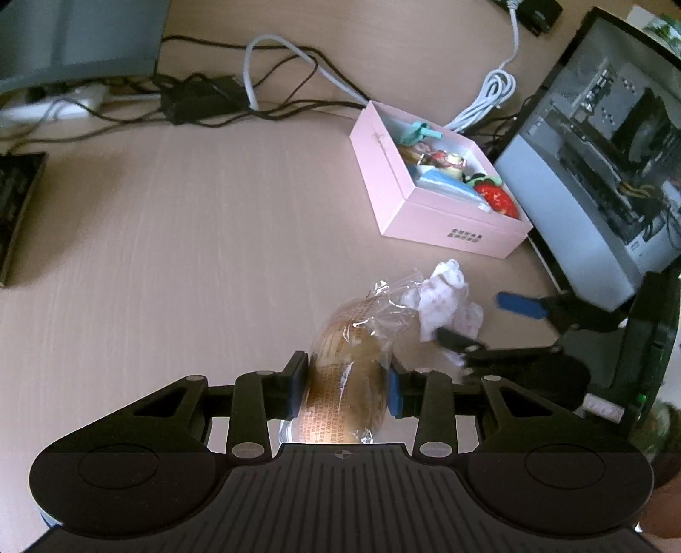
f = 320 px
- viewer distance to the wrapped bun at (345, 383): 12.1 centimeters
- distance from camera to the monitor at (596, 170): 34.4 centimeters
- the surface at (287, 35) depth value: 32.2 centimeters
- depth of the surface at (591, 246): 34.1 centimeters
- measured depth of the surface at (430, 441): 6.5 centimeters
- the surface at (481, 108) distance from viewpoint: 44.7 centimeters
